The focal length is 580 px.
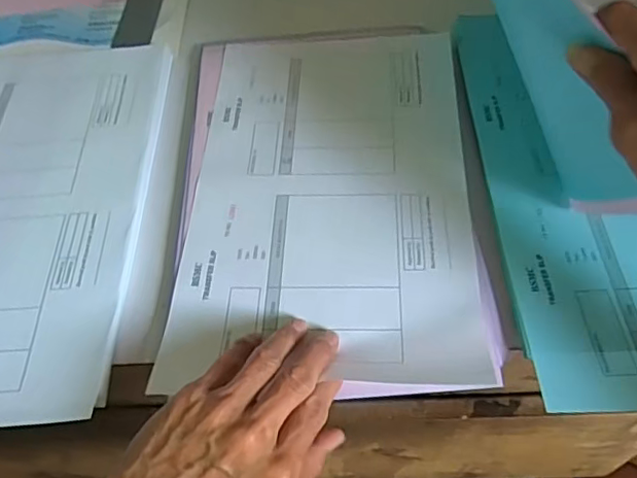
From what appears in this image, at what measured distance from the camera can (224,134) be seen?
50.1cm

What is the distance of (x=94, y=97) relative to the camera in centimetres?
54.2

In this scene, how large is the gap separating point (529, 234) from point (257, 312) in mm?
206

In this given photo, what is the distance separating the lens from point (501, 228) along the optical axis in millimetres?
427

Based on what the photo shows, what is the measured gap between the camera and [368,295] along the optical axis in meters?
0.403

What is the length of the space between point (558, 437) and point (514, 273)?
0.181m

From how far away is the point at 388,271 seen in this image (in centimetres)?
41.2

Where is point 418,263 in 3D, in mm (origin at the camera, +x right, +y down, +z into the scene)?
(72, 17, 413)

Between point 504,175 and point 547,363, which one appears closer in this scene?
point 547,363

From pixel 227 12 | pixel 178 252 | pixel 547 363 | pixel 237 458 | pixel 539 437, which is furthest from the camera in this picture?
pixel 227 12

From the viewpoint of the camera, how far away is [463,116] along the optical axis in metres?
0.491

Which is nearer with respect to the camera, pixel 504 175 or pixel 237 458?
pixel 237 458

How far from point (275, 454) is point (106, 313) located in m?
0.177

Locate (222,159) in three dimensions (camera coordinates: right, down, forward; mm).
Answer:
(-80, -67, 483)

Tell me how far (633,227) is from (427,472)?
34.3cm

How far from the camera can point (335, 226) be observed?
437mm

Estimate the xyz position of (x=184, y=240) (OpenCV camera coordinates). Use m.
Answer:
(-0.102, 0.001, 0.442)

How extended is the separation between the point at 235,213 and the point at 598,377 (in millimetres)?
278

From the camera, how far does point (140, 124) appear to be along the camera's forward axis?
517mm

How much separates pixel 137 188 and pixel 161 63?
0.164 meters

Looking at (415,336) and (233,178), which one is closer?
(415,336)

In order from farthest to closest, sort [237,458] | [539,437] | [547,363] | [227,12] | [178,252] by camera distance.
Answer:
[227,12] > [539,437] > [178,252] > [547,363] > [237,458]

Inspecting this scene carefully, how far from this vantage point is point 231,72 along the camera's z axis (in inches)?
21.49
